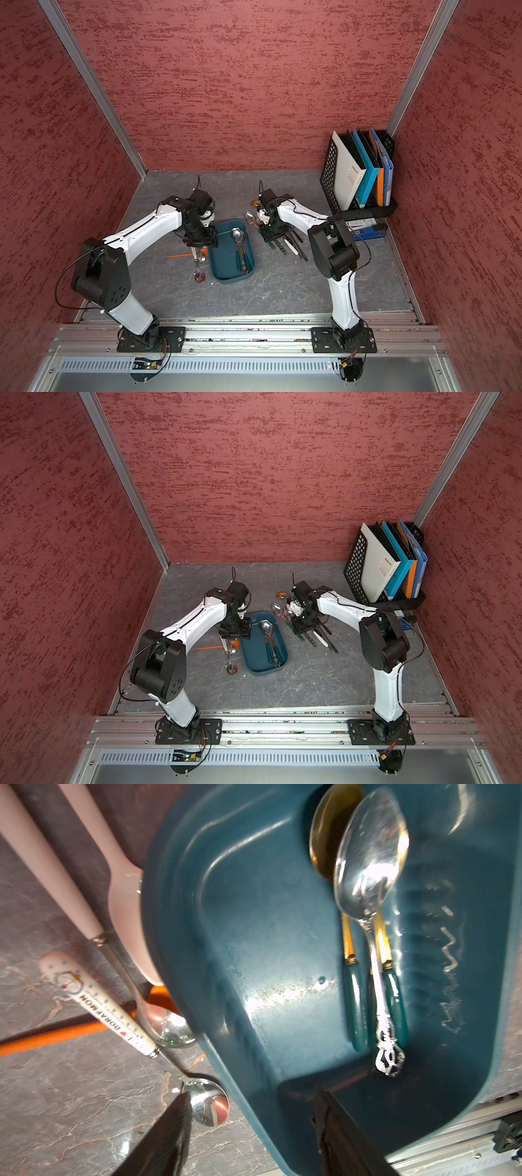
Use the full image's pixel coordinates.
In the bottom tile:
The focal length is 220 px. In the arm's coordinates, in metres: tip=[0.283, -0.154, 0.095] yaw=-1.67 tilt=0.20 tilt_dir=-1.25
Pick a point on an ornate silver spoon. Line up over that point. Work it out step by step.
Ornate silver spoon: at (371, 852)
Where the gripper would land: (236, 1012)
Error right in the image: about 0.080 m
Error up in the image: about 0.097 m
Image right, in the arm's axes = (cos(yaw), sin(yaw)) = (cos(-1.67), sin(-1.67)) = (-0.099, -0.995)
Image up, in the arm's axes = (-sin(yaw), cos(yaw)) = (0.995, -0.099)
Move = error right * image right + error up * image up = 0.080 * (-0.099, -0.995) + 0.097 * (0.995, -0.099) = (0.089, -0.089) m
New position = tip + move = (0.283, -0.154) + (0.089, -0.089) = (0.372, -0.243) m
Length of the move = sqrt(0.089^2 + (-0.089)^2) = 0.126 m
Lined up before moving (within 0.02 m)? 0.126 >= 0.02, so no
